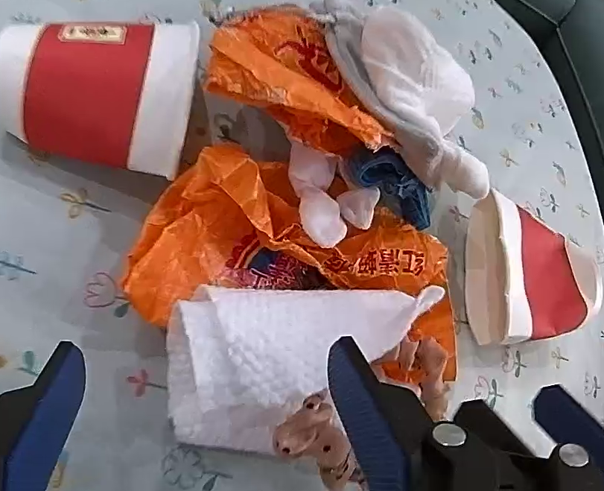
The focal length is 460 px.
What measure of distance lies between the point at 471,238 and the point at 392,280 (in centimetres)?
8.0

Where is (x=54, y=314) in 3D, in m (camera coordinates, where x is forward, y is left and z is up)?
(0.157, 0.094, -0.028)

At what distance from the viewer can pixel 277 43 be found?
193 millimetres

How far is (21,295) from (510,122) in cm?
34.3

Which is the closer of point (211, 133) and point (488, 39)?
point (211, 133)

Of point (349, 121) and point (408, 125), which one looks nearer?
point (349, 121)

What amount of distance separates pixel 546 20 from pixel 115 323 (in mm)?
1038

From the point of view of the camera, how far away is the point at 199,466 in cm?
16.1

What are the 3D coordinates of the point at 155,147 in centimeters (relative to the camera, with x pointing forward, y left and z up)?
(16.7, 5.6, 3.8)

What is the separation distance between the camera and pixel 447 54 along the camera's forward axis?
192mm

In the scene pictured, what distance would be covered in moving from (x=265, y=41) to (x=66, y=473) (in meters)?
0.197

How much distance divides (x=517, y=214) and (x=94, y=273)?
222 mm

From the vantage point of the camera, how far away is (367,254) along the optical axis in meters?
0.199

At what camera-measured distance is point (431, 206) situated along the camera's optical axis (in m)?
0.257

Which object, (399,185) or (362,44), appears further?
(399,185)

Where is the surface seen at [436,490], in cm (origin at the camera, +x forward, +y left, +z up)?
(7.3, -2.7, -4.4)

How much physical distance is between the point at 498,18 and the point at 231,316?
1.382ft

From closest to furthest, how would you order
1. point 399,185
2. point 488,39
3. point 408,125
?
1. point 408,125
2. point 399,185
3. point 488,39

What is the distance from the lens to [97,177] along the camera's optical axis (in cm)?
18.3

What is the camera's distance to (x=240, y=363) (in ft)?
0.468

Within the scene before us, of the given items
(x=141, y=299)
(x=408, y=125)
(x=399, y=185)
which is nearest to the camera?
(x=141, y=299)

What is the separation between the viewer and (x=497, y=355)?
242mm

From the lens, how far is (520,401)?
0.789ft
